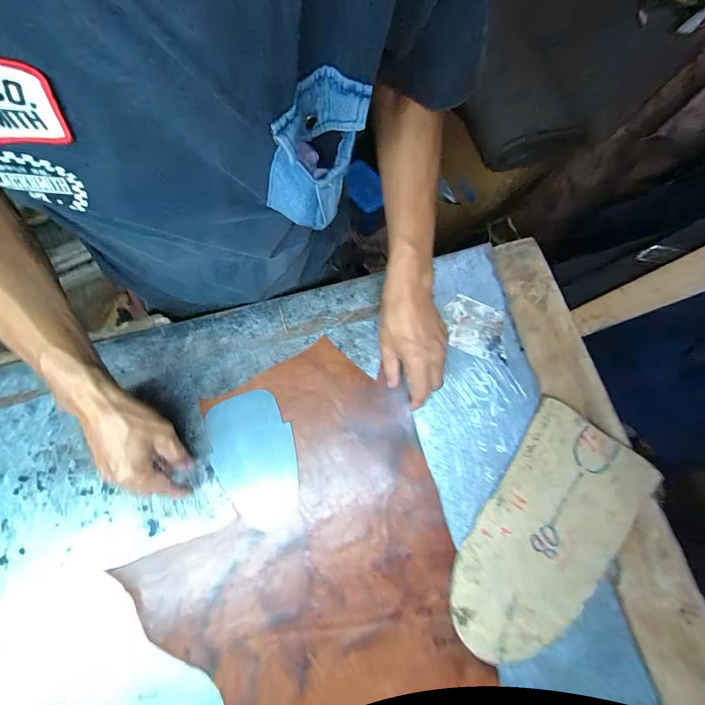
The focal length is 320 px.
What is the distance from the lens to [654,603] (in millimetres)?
385

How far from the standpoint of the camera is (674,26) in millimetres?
326

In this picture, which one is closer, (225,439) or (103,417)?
(103,417)

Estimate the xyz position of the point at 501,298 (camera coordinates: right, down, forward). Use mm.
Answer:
(204, -75, 450)

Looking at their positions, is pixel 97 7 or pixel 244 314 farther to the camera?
pixel 244 314

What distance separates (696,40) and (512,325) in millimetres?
307

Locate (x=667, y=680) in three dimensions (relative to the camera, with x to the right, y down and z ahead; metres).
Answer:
(0.348, 0.363, 0.372)

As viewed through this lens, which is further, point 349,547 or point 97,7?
point 349,547

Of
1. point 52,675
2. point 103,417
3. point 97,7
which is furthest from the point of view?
point 52,675

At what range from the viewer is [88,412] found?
30.3 cm

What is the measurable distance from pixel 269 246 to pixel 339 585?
390 millimetres

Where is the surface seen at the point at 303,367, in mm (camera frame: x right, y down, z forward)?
(-66, 18, 433)

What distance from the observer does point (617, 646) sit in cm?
37.8

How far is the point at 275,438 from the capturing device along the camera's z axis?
41.4 centimetres

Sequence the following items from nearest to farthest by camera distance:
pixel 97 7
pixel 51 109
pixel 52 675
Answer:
pixel 97 7, pixel 51 109, pixel 52 675

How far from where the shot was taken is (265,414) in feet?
1.376

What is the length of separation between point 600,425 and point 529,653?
278 mm

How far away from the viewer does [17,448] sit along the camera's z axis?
395mm

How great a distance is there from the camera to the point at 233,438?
413 mm

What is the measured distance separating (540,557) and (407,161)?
47.4 cm

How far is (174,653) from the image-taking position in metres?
0.366

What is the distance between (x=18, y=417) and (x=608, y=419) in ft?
2.465

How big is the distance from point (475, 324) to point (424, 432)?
0.533 ft
